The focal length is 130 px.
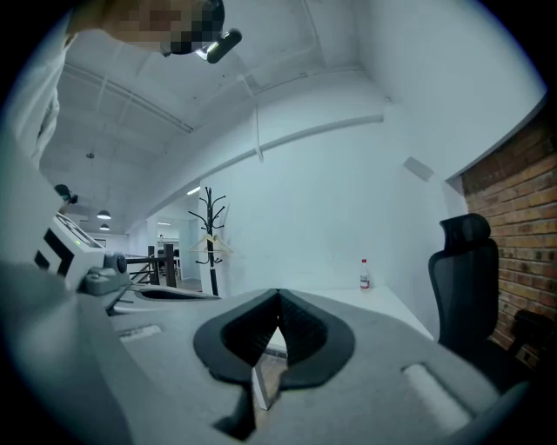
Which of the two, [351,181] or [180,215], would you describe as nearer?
[351,181]

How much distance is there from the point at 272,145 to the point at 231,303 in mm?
1509

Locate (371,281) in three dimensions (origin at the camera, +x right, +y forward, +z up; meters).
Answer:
(0.689, 0.816, -0.449)

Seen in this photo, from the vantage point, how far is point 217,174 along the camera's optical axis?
1.630m

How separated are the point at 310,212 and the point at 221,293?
1.382m

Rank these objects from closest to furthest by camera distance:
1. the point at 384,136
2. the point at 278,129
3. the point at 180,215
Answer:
1. the point at 384,136
2. the point at 278,129
3. the point at 180,215

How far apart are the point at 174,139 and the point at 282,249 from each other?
3.572m

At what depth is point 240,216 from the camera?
1368 millimetres

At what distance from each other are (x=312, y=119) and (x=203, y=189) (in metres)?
1.660

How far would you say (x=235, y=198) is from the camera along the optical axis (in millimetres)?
1430

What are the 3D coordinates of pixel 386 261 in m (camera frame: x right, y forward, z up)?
(0.798, 0.791, -0.296)

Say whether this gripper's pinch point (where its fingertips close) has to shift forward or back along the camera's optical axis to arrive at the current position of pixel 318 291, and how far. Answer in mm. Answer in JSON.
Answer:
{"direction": "forward", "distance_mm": 826}

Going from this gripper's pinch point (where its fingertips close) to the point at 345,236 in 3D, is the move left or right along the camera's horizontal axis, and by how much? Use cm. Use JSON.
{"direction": "right", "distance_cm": 51.3}

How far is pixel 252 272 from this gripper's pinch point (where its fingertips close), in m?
1.242

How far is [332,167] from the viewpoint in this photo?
1043mm

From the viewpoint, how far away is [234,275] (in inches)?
52.32

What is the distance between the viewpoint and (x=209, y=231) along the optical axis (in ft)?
3.897

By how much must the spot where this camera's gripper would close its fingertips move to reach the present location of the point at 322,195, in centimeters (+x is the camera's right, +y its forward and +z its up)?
(36.6, 94.4, 27.2)

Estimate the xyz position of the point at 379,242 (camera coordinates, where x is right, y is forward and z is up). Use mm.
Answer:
(750, 832, -161)

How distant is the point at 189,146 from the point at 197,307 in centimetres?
299.7

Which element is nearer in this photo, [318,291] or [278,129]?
[318,291]

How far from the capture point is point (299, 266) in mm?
1056

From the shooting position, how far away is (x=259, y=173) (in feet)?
4.375

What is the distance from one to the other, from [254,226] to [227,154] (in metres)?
1.032

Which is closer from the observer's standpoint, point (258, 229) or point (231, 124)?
point (258, 229)

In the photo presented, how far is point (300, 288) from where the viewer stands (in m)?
1.027

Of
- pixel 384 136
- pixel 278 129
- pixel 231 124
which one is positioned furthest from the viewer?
pixel 231 124
